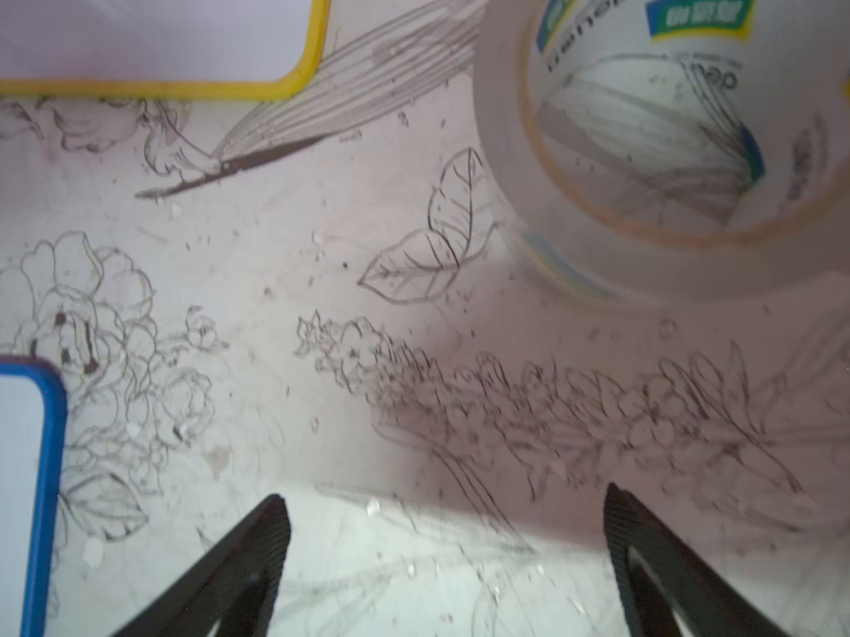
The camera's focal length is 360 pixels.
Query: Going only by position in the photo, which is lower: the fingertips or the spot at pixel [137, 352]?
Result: In the photo, the fingertips appear lower than the spot at pixel [137, 352].
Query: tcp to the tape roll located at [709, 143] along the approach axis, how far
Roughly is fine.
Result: Roughly 7cm ahead of the tips.
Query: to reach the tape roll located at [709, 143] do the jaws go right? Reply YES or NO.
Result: YES.
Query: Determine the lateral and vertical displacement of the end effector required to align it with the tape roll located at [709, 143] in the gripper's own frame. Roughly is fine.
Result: The gripper should go 9cm to the right and 8cm up.
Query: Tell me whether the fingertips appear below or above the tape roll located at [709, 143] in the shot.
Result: In the shot, the fingertips are below the tape roll located at [709, 143].
